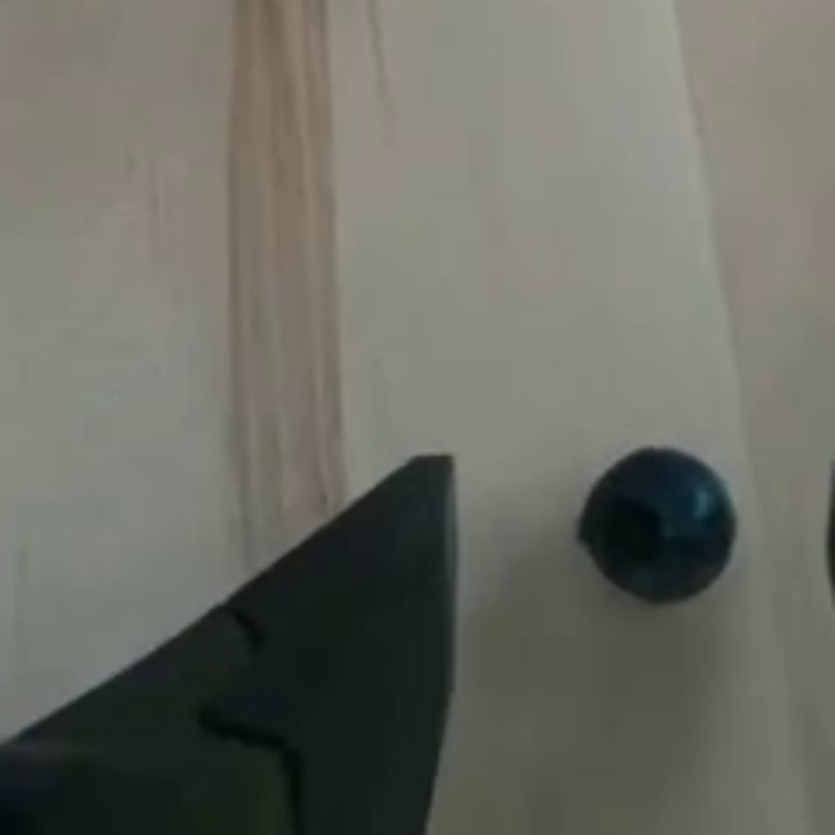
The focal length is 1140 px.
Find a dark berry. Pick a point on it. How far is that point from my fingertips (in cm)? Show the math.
Where the fingertips would meet: pixel (672, 508), depth ≈ 10.9 cm
Dark berry: pixel (655, 527), depth ≈ 11.4 cm
Forward = object depth - fingertip depth = 11.4 - 10.9 = 0.5 cm
Right of the fingertips ≈ -0.1 cm
Down from the fingertips ≈ 0.3 cm
Distance = sqrt(forward^2 + right^2 + down^2) = sqrt(0.5^2 + (-0.1)^2 + 0.3^2) = 0.6 cm
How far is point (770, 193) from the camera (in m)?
0.14
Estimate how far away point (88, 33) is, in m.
0.14
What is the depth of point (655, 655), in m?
0.12
